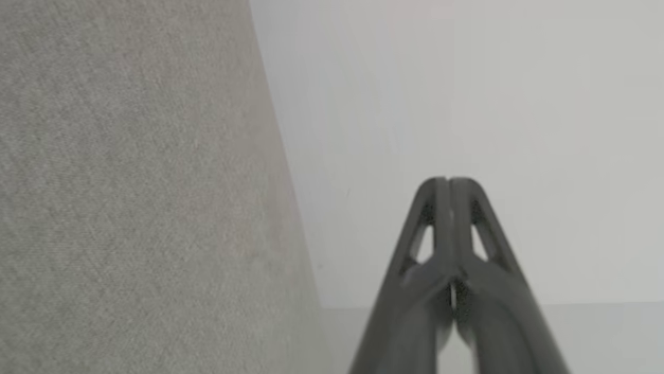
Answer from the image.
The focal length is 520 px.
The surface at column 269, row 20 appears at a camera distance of 59 centimeters.
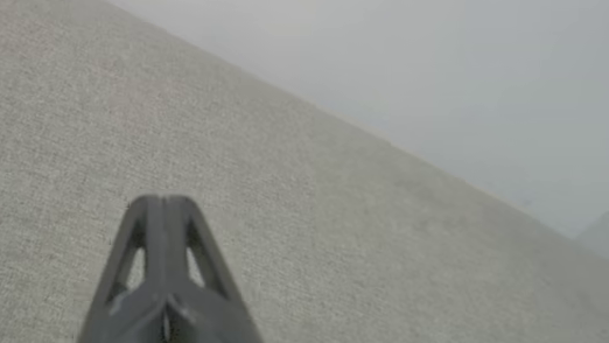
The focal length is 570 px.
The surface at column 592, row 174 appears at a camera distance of 86 centimeters.
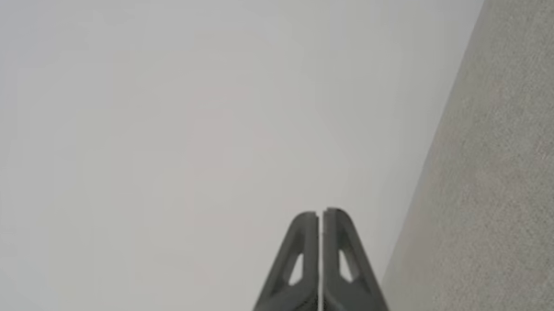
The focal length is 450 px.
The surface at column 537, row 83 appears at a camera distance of 25 centimeters.
